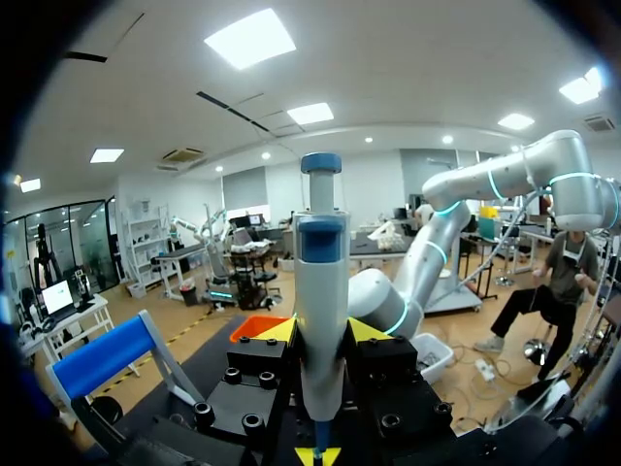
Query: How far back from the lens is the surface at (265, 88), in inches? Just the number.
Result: 71.1
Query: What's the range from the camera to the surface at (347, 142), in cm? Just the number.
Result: 406.7
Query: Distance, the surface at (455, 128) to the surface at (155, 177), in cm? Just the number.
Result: 654.1
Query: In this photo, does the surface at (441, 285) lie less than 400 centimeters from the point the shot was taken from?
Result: Yes
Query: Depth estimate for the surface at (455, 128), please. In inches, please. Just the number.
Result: 112.4
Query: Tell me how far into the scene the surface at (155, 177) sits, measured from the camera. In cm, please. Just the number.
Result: 353.8
